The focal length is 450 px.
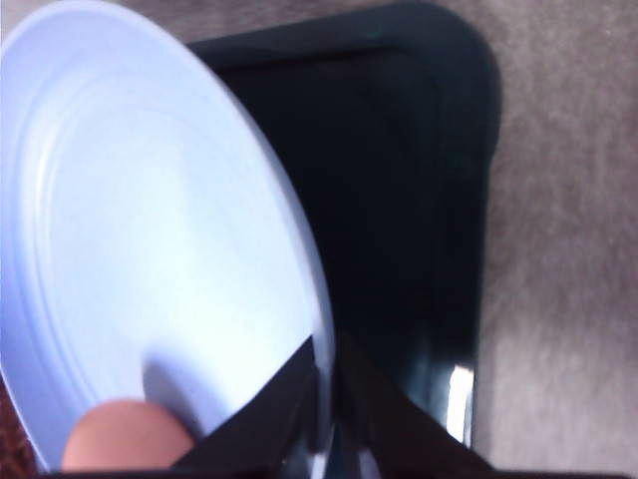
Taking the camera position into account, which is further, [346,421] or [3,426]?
[3,426]

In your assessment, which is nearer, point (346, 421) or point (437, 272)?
point (346, 421)

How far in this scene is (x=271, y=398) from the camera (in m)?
0.085

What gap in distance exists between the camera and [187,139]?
5.58 inches

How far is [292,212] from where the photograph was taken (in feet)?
0.308

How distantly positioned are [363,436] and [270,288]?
6.6 cm

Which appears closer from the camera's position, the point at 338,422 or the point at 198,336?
the point at 338,422

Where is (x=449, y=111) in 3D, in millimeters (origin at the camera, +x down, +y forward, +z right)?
(-31, 110, 29)

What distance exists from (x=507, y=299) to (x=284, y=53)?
9.2cm

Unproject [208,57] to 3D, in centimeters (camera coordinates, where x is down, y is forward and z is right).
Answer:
(-5.9, 14.7, -3.9)

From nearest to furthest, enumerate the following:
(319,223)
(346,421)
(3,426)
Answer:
(346,421) < (319,223) < (3,426)

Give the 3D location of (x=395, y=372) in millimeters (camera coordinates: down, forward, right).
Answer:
(40, 133, 20)

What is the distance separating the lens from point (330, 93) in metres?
0.128

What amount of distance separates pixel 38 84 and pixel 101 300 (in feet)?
0.293

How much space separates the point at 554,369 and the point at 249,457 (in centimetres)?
8.2

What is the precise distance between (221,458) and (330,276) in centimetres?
7.8

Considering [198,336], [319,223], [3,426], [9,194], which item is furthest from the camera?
[3,426]

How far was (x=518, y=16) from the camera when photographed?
0.104 m

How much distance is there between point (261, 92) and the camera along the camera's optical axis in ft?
0.460

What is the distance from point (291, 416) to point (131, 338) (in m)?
0.135

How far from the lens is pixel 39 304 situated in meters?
0.215

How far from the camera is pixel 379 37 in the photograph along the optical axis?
0.114 m

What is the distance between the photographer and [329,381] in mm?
105
